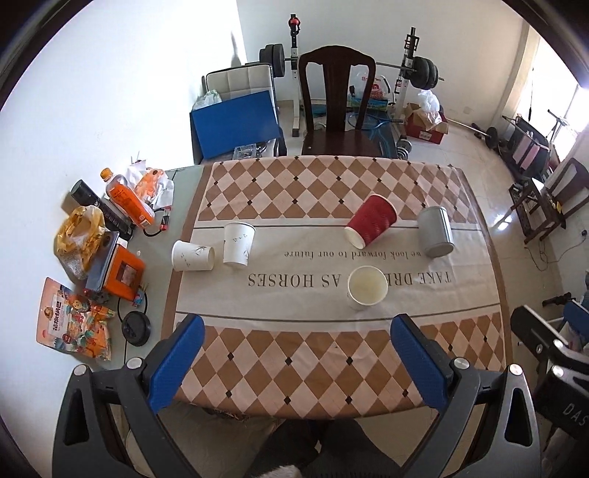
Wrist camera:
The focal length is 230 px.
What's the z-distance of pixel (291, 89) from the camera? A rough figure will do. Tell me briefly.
194 centimetres.
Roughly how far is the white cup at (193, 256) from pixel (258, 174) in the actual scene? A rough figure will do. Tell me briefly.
Around 32 centimetres, point to point.
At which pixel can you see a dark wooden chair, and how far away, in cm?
(337, 106), 111 centimetres
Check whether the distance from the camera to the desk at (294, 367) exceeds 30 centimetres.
Yes
